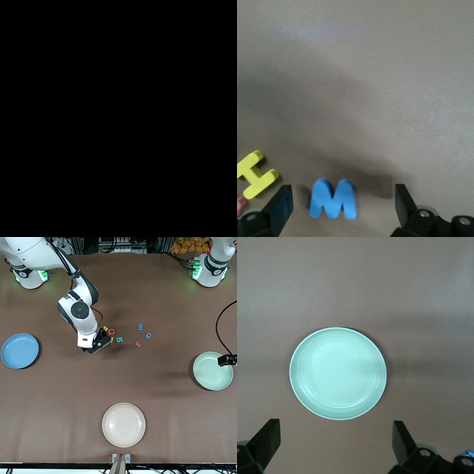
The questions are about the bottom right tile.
the empty green plate at (338, 372) forward distance from tips along the approach axis = 24.8 cm.
